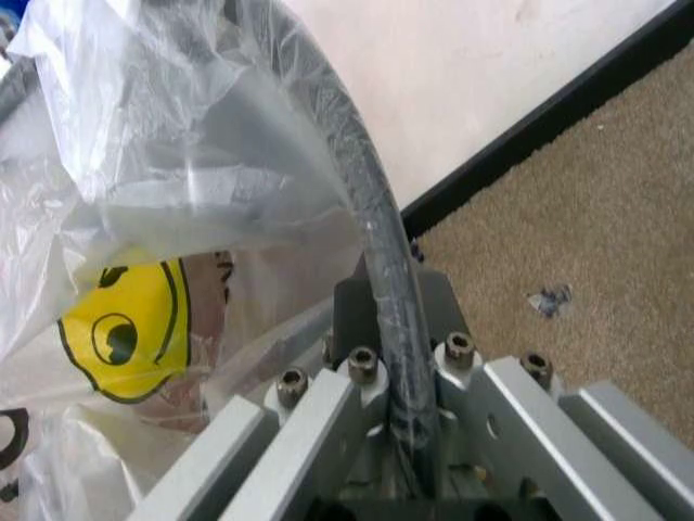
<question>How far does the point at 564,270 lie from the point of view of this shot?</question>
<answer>39.5 cm.</answer>
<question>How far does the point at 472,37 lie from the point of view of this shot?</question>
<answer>36.9 cm.</answer>
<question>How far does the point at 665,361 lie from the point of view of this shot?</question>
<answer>32.1 cm.</answer>
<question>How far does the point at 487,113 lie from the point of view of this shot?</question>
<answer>42.6 cm.</answer>
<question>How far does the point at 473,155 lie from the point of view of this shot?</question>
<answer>46.0 cm.</answer>
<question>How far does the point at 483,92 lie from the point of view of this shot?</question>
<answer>40.8 cm.</answer>
